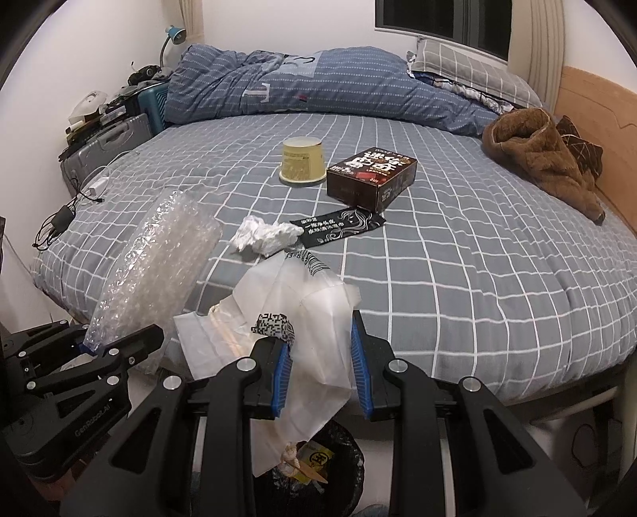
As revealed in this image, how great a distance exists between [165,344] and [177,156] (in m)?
0.640

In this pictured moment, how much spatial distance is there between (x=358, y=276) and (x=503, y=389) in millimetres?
220

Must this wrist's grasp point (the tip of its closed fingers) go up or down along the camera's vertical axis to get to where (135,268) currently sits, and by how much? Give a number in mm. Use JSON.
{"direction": "up", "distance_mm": 30}

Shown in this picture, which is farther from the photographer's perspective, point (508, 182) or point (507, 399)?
point (508, 182)

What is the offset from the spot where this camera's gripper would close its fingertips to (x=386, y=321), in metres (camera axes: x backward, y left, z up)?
(-0.089, -0.057, -0.021)

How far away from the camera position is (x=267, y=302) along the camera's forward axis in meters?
0.114

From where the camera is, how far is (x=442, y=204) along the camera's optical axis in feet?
1.221

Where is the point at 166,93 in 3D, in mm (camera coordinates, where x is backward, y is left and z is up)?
(-812, 781, 818)

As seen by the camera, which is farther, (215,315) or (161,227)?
(161,227)

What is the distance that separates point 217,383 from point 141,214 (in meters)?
0.427

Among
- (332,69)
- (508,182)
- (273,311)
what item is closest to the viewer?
(273,311)

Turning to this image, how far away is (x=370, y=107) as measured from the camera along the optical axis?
0.804 meters

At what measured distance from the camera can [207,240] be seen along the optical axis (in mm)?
179

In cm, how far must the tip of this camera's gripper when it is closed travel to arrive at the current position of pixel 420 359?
12.8

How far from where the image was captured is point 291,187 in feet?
1.314

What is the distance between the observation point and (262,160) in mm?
497

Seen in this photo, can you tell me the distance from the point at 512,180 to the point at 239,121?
97.0cm

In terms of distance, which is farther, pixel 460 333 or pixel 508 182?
pixel 508 182

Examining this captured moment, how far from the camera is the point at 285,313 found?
0.107 metres

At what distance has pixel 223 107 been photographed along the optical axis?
86.5 centimetres

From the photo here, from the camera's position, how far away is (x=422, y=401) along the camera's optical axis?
0.185ft

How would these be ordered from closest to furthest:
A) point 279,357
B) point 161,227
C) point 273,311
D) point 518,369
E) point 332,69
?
point 279,357
point 273,311
point 161,227
point 518,369
point 332,69

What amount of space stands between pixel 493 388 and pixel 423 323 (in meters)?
0.124

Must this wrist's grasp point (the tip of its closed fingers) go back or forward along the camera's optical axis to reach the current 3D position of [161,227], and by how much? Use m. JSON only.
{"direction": "forward", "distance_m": 0.020}

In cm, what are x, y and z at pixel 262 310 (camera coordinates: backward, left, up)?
(-11.3, 3.0, -2.4)

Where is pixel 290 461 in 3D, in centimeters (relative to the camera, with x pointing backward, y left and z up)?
(-9.4, 1.7, -10.4)

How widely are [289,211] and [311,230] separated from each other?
0.060 m
